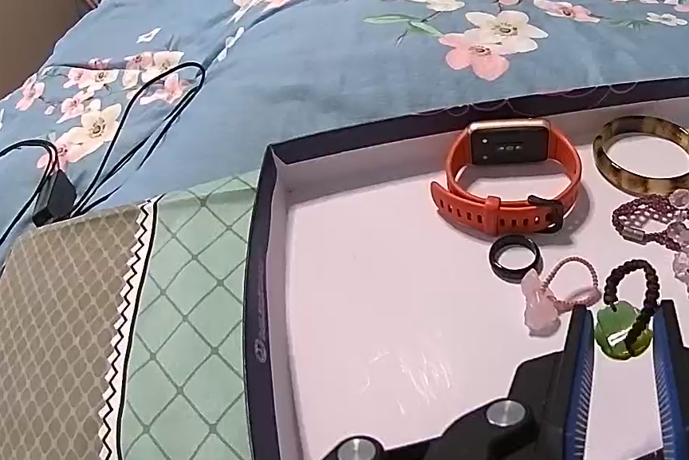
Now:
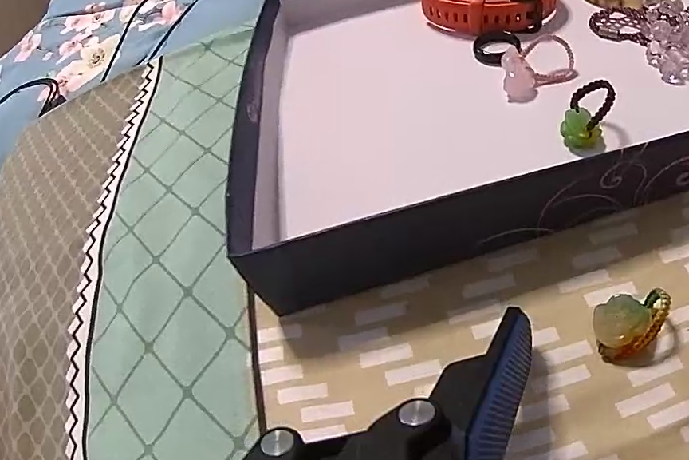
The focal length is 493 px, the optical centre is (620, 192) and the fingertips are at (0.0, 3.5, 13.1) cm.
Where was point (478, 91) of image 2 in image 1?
[497, 312]
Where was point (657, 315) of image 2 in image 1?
out of view
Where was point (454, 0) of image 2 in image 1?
[467, 198]
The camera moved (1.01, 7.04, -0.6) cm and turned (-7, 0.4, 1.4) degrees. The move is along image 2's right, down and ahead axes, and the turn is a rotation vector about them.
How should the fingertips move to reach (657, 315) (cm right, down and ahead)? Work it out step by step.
In image 1: out of view, so can't triangulate
Depth by eye ≈ 13.1 cm
Right of the camera = (x − centre x) × depth ÷ focal length = (657 − 620) × 13.1 ÷ 493 = 1.0 cm
Down from the camera = (y − centre y) × depth ÷ focal length = (315 − 192) × 13.1 ÷ 493 = 3.3 cm
Offset = (right, down, depth) − fingertips = (1.0, 3.3, 13.1) − (0.0, 3.5, 13.1) = (1.0, -0.2, 0.0) cm
Would closing now pinch that exact spot? yes
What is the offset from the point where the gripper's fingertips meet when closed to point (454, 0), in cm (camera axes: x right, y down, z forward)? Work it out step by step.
In image 1: (467, 198)
Lens distortion: too large to triangulate
Depth by eye ≈ 21.4 cm
Right of the camera ≈ -8.0 cm
Down from the camera ≈ -9.2 cm
Offset = (right, down, depth) − fingertips = (-8.0, -9.2, 21.4) − (0.0, 3.5, 13.1) = (-8.0, -12.7, 8.3) cm
Would closing now pinch that exact spot? no
